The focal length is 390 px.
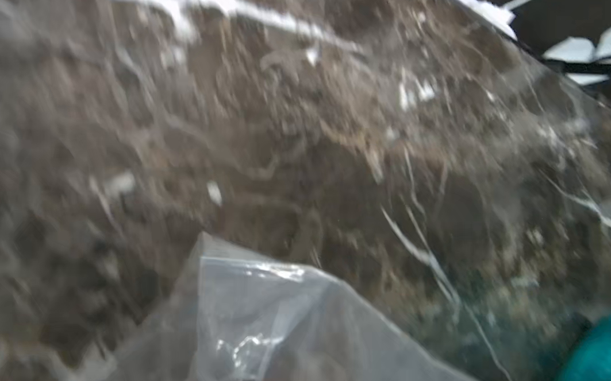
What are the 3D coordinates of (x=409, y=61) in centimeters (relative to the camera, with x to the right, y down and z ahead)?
(6.4, -8.0, 27.3)

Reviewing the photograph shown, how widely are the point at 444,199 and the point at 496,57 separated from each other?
0.172 meters

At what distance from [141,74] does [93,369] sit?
0.096 meters

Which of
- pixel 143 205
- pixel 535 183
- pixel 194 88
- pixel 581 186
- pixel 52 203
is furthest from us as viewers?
pixel 581 186

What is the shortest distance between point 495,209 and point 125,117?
0.886 ft

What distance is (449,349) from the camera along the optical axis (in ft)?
0.778

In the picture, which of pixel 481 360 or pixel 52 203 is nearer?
pixel 52 203

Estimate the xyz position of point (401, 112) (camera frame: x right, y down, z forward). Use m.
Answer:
(0.055, -0.045, 0.253)

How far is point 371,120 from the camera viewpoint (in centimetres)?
23.0

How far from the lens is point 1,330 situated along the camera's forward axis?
9.2 centimetres

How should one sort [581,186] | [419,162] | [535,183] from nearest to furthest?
[419,162] < [535,183] < [581,186]

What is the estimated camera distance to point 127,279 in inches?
4.68

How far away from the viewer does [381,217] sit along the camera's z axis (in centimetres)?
21.9

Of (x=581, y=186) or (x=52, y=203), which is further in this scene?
(x=581, y=186)

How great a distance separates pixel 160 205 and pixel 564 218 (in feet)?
1.253

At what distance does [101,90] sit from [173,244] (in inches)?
2.24

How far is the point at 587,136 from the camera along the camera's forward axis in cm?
49.8

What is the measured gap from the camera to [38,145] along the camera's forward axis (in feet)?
0.349

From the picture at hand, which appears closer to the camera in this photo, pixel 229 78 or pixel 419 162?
pixel 229 78

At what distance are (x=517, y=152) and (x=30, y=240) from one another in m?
0.362

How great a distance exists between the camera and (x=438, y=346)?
230mm

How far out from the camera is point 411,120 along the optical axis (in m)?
0.259

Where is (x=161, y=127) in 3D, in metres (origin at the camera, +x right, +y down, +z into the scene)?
(-0.055, -0.023, 0.138)
